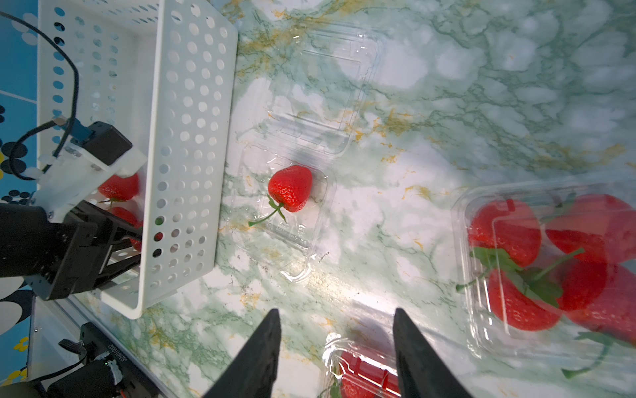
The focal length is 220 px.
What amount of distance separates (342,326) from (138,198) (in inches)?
13.09

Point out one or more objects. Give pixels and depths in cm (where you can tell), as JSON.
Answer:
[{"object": "open clear container", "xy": [292, 254]}, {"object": "perforated basket", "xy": [186, 138], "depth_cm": 21.1}]

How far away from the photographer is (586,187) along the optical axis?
0.150 metres

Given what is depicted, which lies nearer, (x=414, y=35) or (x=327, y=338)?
(x=414, y=35)

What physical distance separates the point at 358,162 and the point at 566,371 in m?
0.208

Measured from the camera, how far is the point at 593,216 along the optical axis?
0.127 metres

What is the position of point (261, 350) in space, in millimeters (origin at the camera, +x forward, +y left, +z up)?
(71, 22, -46)

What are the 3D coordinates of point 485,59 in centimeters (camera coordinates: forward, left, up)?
(16.8, -11.7, 9.5)

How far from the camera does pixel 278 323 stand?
0.090m

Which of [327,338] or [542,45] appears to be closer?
[542,45]

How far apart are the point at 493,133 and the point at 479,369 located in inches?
6.84

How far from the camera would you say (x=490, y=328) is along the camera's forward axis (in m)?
0.173

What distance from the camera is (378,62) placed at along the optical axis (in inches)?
7.71

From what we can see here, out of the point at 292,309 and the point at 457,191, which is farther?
the point at 292,309

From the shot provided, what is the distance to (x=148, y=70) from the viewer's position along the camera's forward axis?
12.08 inches

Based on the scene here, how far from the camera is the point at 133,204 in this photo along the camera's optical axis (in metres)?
0.325

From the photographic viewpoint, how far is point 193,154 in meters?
0.224

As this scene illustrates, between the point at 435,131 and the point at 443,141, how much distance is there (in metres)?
0.010
